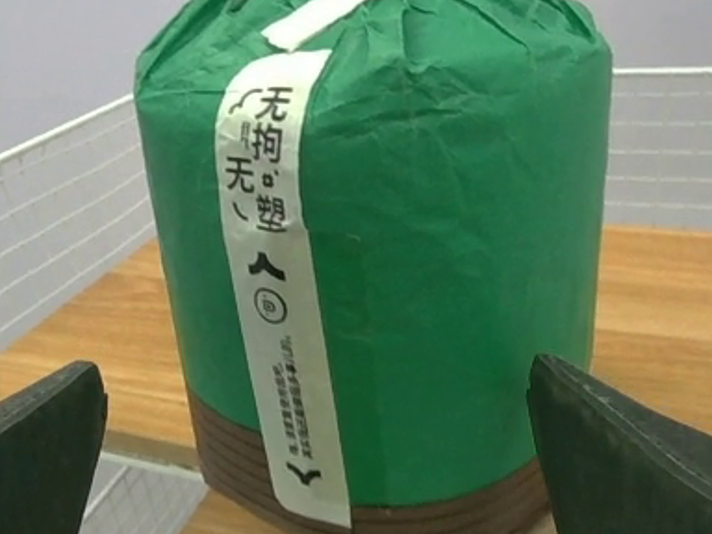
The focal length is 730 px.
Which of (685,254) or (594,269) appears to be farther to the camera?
(685,254)

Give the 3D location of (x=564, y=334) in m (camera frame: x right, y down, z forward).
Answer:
(0.044, 0.014, 0.155)

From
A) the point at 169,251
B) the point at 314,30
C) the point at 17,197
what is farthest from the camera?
the point at 17,197

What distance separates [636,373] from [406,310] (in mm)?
134

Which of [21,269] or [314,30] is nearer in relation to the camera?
[314,30]

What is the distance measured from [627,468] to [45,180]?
260 millimetres

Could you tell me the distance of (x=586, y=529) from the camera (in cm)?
11.3

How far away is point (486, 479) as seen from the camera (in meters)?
0.153

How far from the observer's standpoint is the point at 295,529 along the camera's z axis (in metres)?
0.165

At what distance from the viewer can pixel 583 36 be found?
0.483ft

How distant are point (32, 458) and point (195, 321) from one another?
0.052 meters

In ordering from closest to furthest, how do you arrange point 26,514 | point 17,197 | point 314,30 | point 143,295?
1. point 26,514
2. point 314,30
3. point 17,197
4. point 143,295

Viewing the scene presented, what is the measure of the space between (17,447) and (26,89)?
41.1 cm

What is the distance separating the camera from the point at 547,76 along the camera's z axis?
0.431ft

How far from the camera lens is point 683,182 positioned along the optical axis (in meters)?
0.322

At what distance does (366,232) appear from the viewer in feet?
0.416

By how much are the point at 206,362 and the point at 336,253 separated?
0.161 ft

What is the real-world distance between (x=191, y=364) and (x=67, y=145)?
0.174m

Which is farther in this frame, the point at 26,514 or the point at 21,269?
the point at 21,269

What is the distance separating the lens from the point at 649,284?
28.6 centimetres

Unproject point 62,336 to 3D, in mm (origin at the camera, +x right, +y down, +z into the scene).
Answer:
(-113, 27, 278)

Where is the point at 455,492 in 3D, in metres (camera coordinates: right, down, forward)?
(0.021, 0.047, 0.151)

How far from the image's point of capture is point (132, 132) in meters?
0.342
